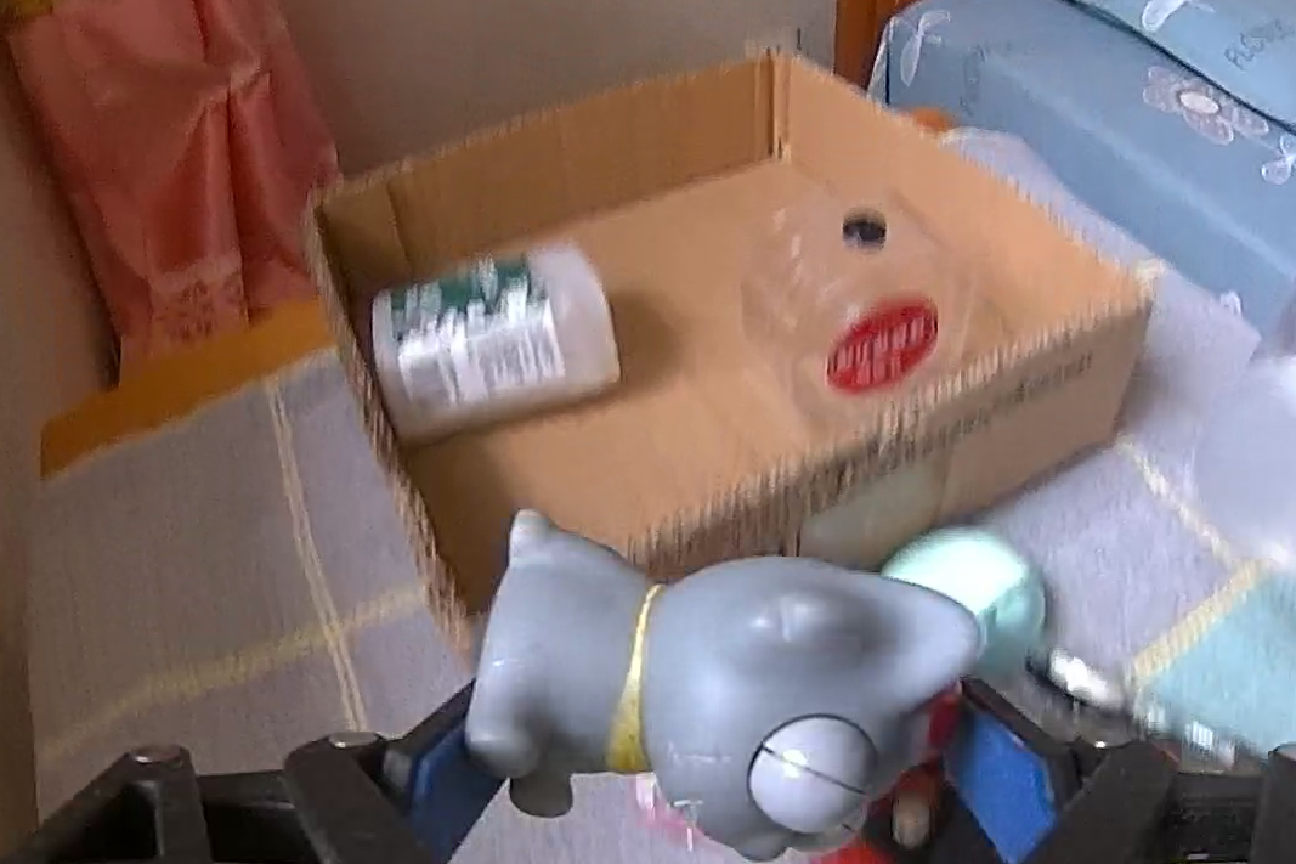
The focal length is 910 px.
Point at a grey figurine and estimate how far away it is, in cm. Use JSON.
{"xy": [774, 684], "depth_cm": 10.7}
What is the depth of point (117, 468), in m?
0.332
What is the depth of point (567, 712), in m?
0.115
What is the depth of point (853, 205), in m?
0.291
